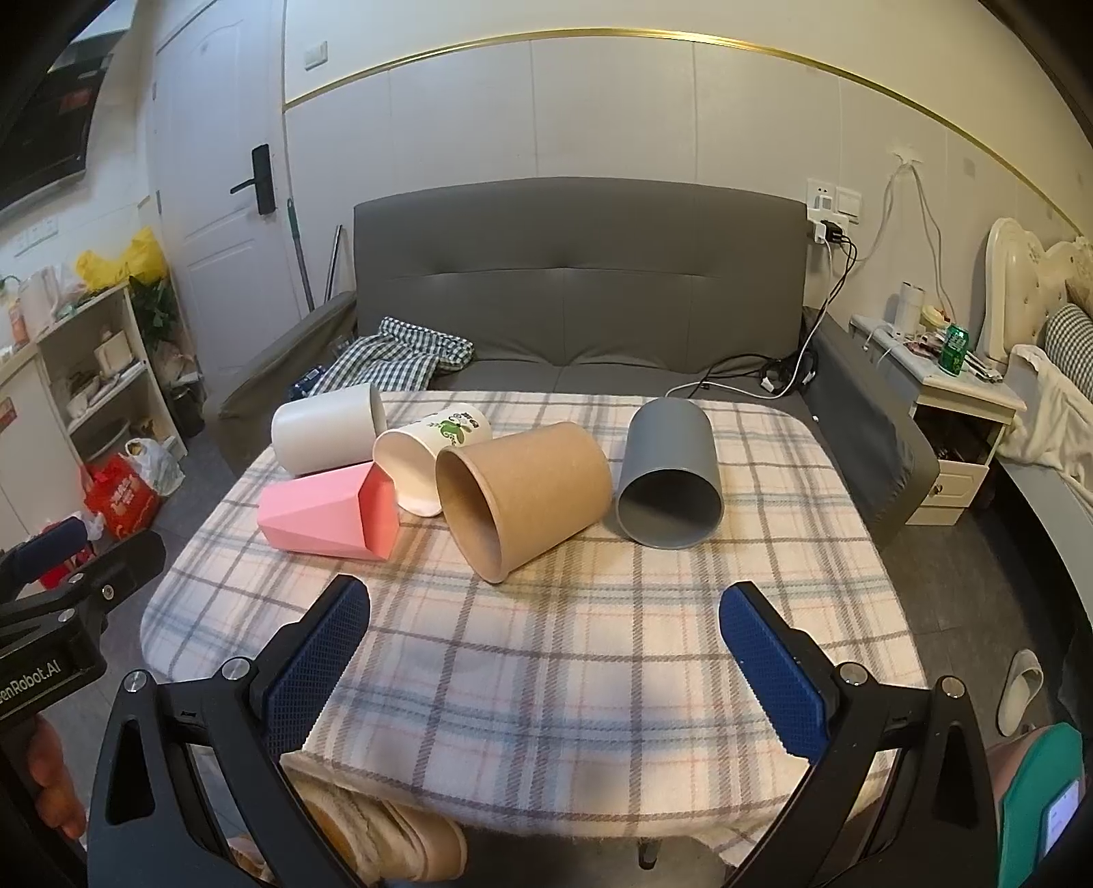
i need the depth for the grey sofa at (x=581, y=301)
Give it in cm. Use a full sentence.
From the lens, the grey sofa at (x=581, y=301) is about 92.9 centimetres away.
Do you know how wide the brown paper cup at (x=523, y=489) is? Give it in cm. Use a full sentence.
For the brown paper cup at (x=523, y=489), the width is 7.2 centimetres.
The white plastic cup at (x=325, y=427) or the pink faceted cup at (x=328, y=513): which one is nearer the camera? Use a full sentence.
Of the white plastic cup at (x=325, y=427) and the pink faceted cup at (x=328, y=513), the shallower in depth is the pink faceted cup.
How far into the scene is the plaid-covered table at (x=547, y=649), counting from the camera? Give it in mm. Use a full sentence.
The distance from the camera to the plaid-covered table at (x=547, y=649) is 222 millimetres.
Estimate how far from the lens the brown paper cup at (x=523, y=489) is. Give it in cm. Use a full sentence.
From the viewpoint of this photo, the brown paper cup at (x=523, y=489) is 22.7 centimetres away.
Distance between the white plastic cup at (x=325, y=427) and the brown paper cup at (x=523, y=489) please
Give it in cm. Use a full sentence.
A string stretched from the white plastic cup at (x=325, y=427) to the brown paper cup at (x=523, y=489) would measure 20.8 centimetres.
